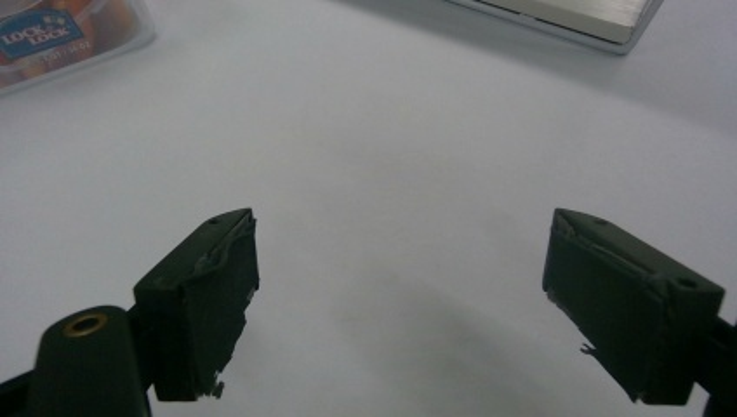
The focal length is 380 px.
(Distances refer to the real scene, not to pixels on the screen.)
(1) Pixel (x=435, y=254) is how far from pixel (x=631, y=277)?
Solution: around 84mm
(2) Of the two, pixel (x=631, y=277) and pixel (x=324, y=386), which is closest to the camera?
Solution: pixel (x=631, y=277)
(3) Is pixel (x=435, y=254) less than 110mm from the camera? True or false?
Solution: false
